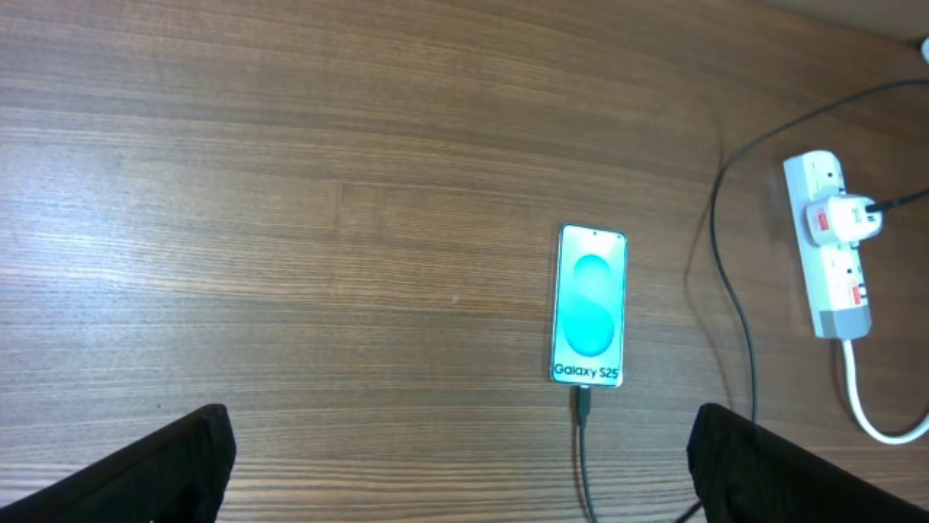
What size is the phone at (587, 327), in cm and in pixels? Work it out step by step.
Physical span ≈ 14.4 cm
Endpoints: (585, 383), (592, 228)
Apparent span = √((592 − 585)² + (383 − 228)²) = 155 px
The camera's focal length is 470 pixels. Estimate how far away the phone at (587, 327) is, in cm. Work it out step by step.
Depth = focal length × physical span ÷ apparent span = 470 × 14.4 ÷ 155 = 43.7 cm
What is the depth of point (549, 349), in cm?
42.8
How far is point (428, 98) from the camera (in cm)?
43.1
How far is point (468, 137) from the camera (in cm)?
43.6
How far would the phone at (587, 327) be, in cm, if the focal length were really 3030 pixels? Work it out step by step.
Depth = focal length × physical span ÷ apparent span = 3030 × 14.4 ÷ 155 = 281.5 cm
